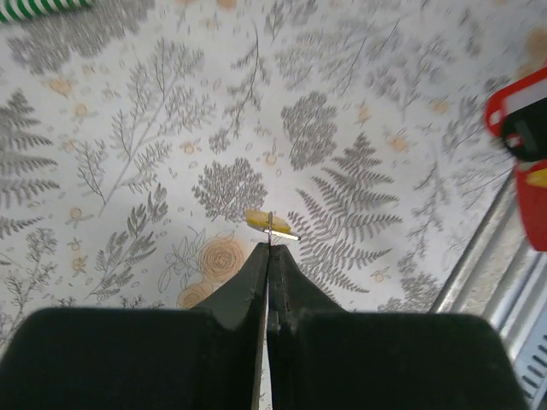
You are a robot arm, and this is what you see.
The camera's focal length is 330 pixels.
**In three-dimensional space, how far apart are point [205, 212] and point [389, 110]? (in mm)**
196 millimetres

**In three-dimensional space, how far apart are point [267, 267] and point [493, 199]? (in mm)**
301 millimetres

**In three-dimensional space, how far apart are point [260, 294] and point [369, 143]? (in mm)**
254 millimetres

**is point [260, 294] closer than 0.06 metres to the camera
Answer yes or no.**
no

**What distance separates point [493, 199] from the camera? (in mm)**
320 millimetres

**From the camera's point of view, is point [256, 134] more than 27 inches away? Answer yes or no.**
no

